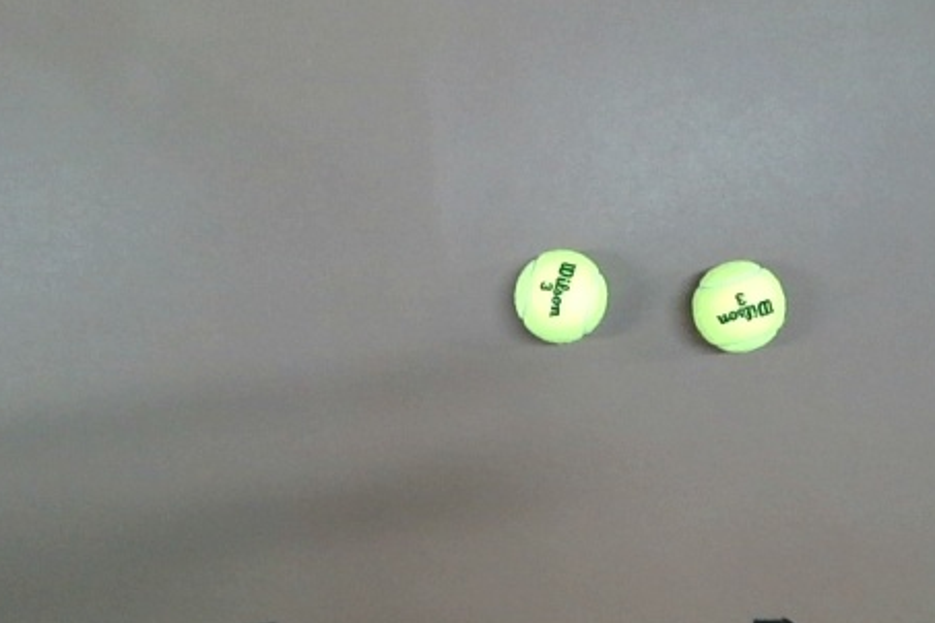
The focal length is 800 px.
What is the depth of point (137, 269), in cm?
61.9
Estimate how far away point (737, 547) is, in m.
0.66
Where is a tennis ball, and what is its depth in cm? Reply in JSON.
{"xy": [558, 285], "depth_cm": 56.8}
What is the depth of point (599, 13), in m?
0.60
